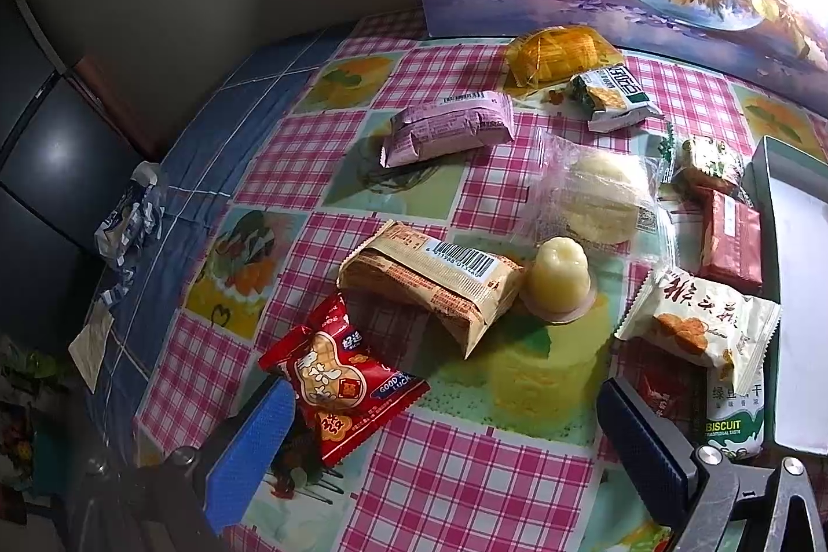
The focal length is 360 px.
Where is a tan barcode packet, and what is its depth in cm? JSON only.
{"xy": [466, 285], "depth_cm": 18.4}
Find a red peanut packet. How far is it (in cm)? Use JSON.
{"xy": [347, 393], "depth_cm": 17.7}
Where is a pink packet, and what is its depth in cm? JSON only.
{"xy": [466, 121], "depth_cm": 24.2}
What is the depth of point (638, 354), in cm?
18.0
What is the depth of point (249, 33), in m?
0.52
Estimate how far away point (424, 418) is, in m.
0.19
